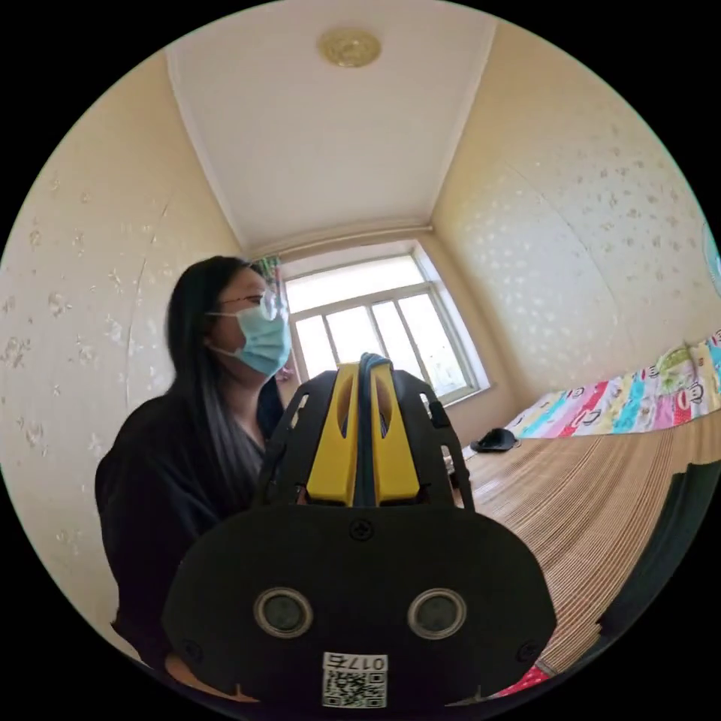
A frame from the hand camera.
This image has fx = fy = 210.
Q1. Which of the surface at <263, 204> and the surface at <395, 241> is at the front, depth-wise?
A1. The surface at <263, 204>.

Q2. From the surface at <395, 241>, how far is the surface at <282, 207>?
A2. Roughly 1.36 m.

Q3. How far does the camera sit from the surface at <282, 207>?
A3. Roughly 1.72 m.

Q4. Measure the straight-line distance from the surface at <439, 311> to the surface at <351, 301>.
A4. Roughly 0.99 m.

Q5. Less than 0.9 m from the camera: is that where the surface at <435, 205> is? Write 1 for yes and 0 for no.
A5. 0

